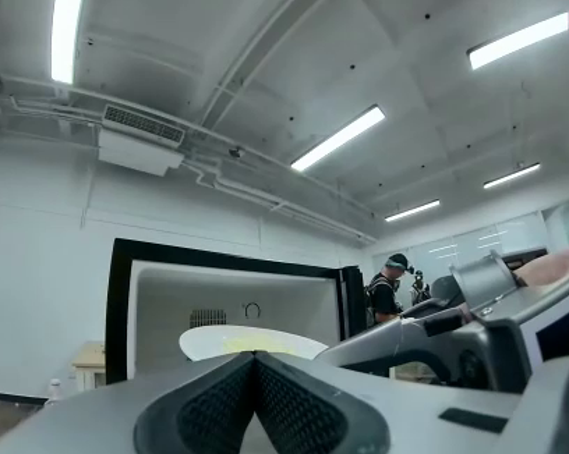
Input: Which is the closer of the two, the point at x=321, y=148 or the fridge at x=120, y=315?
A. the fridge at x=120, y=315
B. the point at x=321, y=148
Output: A
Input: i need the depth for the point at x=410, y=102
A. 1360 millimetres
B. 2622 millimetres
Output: B
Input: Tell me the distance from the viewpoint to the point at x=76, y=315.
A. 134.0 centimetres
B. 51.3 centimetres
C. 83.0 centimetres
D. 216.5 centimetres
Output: A
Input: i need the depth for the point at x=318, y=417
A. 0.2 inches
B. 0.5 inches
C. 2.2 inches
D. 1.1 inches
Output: C
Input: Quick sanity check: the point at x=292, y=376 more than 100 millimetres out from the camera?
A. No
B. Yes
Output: A
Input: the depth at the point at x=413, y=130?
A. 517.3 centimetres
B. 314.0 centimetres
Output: B
